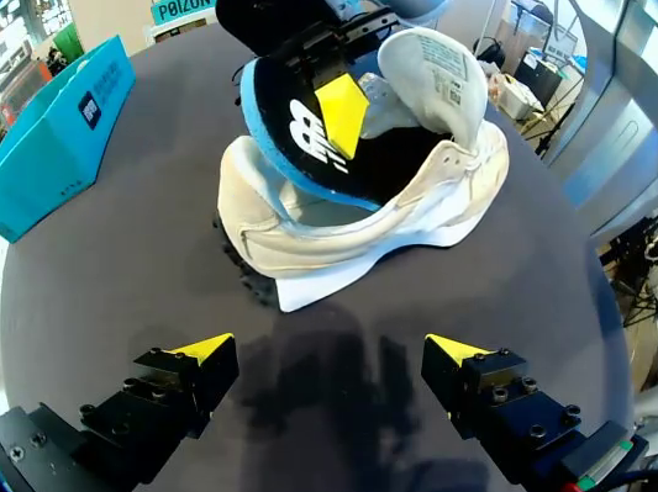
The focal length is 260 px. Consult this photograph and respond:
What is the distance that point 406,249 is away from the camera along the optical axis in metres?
0.221

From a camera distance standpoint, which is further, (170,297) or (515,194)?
(515,194)

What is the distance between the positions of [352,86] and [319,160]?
0.054m

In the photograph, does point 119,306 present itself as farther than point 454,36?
No

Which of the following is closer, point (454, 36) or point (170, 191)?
point (170, 191)

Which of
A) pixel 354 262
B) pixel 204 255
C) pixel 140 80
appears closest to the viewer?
pixel 354 262

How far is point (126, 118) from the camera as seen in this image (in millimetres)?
316

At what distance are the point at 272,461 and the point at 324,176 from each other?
0.200m

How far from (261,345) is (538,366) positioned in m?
0.257

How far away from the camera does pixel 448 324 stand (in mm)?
192

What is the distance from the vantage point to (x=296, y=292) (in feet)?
0.607

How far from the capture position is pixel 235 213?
0.406ft

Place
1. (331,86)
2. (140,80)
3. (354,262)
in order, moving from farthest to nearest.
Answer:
(140,80)
(354,262)
(331,86)

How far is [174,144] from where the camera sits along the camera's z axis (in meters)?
0.277

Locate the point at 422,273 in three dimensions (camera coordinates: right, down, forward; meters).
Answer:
(0.080, 0.023, 0.212)

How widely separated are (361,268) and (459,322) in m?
0.098

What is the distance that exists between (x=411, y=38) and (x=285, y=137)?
0.100 m

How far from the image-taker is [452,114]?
13.5 centimetres

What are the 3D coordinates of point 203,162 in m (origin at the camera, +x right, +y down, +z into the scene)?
(-0.144, -0.095, 0.262)

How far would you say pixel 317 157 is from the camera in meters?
0.103

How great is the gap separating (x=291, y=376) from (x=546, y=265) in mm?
282

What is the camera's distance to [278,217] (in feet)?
0.407

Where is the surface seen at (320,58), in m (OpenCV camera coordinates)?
(-0.006, -0.118, 0.134)
